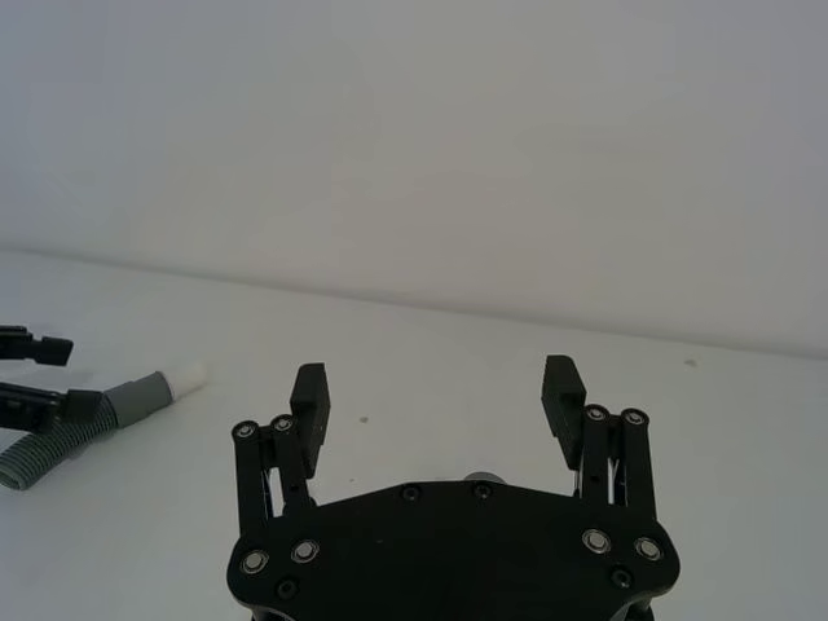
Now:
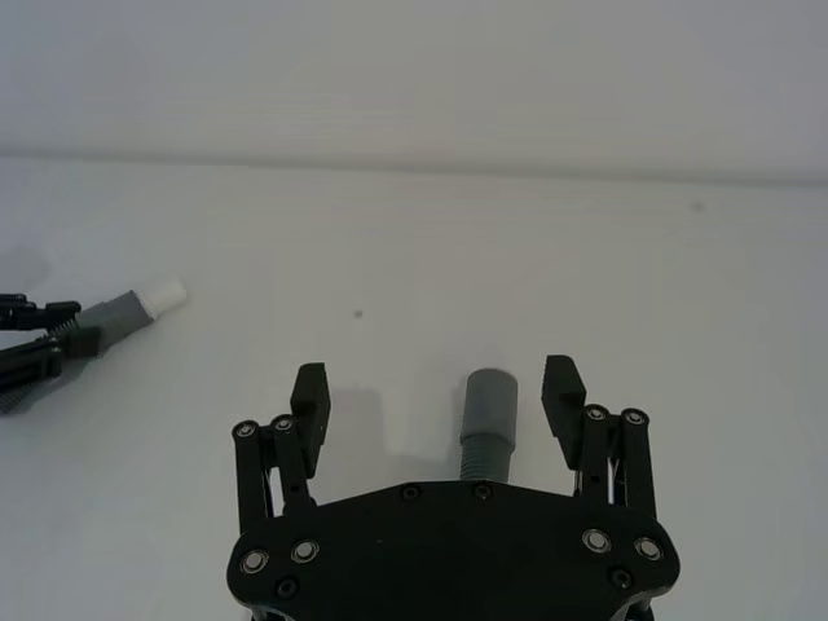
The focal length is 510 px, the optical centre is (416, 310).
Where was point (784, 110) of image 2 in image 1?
[757, 285]
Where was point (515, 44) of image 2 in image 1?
[525, 210]
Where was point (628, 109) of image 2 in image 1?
[621, 271]
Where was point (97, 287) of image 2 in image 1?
[128, 369]
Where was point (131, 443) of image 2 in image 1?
[124, 508]
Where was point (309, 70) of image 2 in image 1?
[352, 215]
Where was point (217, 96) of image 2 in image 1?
[271, 228]
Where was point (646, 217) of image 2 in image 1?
[639, 367]
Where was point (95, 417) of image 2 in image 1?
[96, 480]
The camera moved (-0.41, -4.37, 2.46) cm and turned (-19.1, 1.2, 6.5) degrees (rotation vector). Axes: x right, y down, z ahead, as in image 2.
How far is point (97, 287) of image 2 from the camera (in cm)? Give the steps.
Match in image 1: (128, 369)
Lens distortion: small
Without the rotation = (128, 369) rotated by (19.1, -1.2, -6.5) degrees = (111, 231)
Shift in y = 231 - 287 = -56 px
Pixels from centre = 231 - 310 = -79 px
Depth = (focal length * move down - pixels from centre * move ahead) / shift = (510 * (-4.37) - (-79) * 2.46) / (-56) = (-2228.7 - (-194.34)) / (-56) = -2034.36 / (-56) = 36.3 cm
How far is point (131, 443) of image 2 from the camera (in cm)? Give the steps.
Match in image 1: (124, 508)
Lens distortion: small
Without the rotation = (124, 508) rotated by (19.1, -1.2, -6.5) degrees = (146, 360)
Shift in y = 360 - 443 = -83 px
Pixels from centre = 360 - 310 = 50 px
Depth = (focal length * move down - pixels from centre * move ahead) / shift = (510 * (-4.37) - 50 * 2.46) / (-83) = (-2228.7 - 123) / (-83) = -2351.7 / (-83) = 28.3 cm
